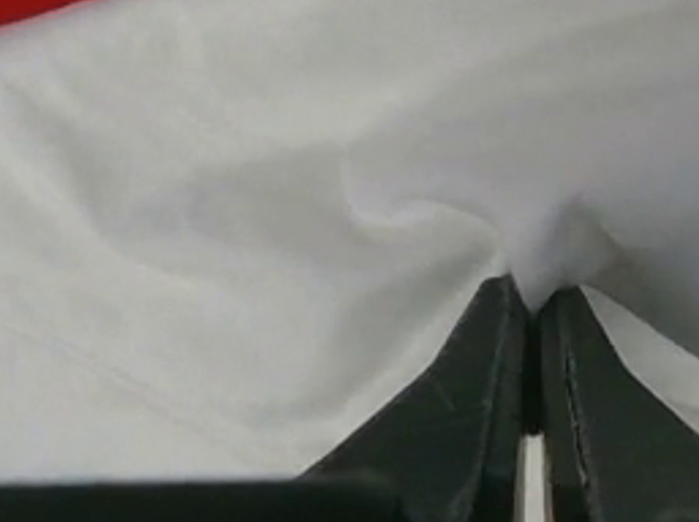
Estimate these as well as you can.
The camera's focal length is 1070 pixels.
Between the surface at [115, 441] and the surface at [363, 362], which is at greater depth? The surface at [115, 441].
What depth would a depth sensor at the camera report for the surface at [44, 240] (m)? 0.215 m.
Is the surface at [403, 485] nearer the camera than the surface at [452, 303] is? Yep.
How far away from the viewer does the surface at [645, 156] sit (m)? 0.157 m.
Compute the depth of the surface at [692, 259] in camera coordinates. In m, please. 0.163 m.
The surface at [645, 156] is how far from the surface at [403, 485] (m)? 0.092 m.
